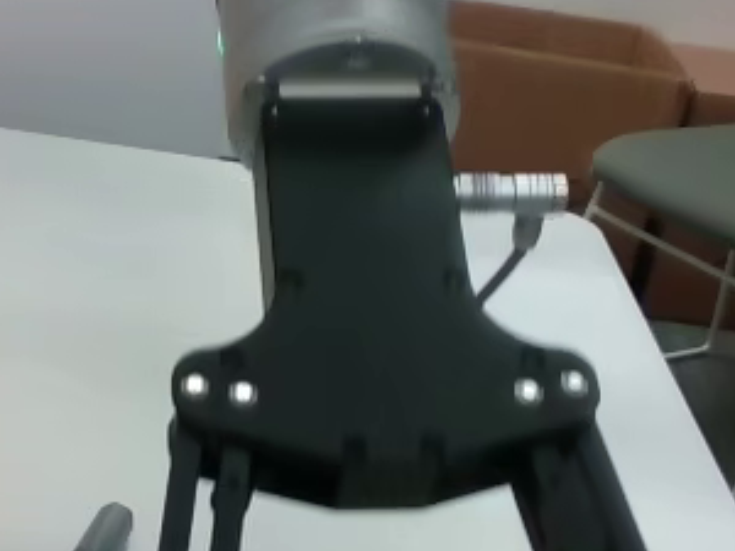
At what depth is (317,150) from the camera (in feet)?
1.124

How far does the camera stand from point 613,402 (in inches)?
25.28

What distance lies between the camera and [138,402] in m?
0.567

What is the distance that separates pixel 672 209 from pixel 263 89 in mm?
1788

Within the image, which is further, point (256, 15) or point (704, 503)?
point (704, 503)

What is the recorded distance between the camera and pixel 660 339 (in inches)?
107.36

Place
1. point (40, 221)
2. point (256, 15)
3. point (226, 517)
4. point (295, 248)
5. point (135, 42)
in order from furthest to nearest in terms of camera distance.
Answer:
1. point (135, 42)
2. point (40, 221)
3. point (256, 15)
4. point (295, 248)
5. point (226, 517)

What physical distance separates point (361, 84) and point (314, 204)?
0.037m

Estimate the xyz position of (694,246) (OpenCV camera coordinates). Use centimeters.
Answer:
(55.3, -4.7, 266.4)

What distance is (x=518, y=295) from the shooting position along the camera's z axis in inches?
28.79

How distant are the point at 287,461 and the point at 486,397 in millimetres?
42

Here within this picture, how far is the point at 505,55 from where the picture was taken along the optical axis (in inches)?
101.66

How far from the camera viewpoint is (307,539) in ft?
1.642

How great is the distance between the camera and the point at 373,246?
327 mm

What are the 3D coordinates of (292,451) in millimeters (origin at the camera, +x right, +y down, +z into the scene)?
(-14, 35, 293)

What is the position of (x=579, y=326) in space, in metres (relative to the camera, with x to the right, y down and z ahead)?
(0.097, 0.024, 0.710)

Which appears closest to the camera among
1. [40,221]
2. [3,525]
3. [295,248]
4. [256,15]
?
[295,248]

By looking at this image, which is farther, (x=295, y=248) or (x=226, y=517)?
(x=295, y=248)

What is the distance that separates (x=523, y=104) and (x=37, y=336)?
6.811ft

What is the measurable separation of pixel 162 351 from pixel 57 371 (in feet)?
0.164

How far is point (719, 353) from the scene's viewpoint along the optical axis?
2.706 metres

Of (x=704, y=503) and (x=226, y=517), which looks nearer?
(x=226, y=517)

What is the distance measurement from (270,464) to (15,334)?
32.7 centimetres
